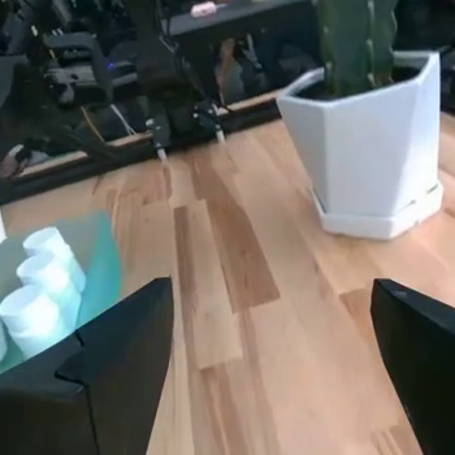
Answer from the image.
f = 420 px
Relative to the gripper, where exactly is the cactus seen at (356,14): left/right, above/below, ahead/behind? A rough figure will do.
Approximately 3 in right, 4 in up and 11 in forward.
